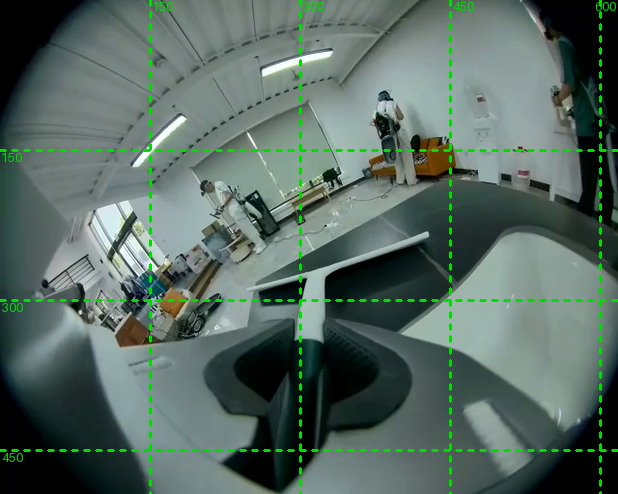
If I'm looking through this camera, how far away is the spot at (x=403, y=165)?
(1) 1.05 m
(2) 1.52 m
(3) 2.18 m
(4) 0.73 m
(3)
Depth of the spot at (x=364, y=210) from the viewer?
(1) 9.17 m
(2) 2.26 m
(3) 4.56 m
(2)
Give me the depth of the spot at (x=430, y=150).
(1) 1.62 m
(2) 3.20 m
(1)
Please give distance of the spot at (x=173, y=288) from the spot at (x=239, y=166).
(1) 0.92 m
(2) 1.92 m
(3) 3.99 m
(3)
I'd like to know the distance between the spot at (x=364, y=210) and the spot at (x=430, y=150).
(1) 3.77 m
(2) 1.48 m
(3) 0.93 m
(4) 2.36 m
(2)
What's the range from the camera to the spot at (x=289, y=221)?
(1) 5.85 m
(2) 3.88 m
(2)
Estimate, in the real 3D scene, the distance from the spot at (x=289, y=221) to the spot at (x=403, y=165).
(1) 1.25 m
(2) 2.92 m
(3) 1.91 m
(2)
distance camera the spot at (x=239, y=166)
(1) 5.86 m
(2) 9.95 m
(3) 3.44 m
(3)
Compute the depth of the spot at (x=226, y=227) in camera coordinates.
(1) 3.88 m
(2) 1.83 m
(1)
